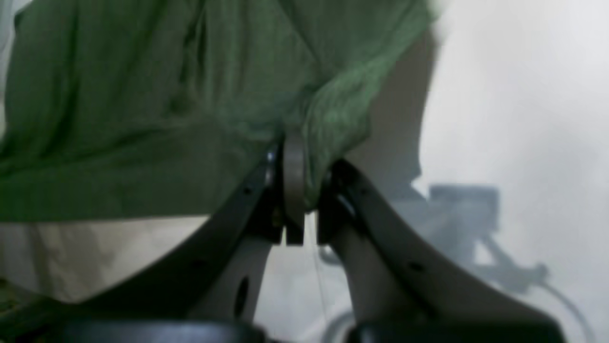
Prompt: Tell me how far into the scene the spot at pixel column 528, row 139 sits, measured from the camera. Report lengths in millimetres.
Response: 185

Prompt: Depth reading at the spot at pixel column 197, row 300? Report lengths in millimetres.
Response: 47

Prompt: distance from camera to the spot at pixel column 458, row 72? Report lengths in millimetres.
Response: 197

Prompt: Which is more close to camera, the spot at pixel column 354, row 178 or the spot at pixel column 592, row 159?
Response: spot at pixel column 354, row 178

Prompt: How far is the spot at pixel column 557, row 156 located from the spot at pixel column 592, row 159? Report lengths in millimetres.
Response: 19

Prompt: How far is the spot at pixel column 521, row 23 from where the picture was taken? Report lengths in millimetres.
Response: 179

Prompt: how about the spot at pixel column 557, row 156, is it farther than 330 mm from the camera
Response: nope

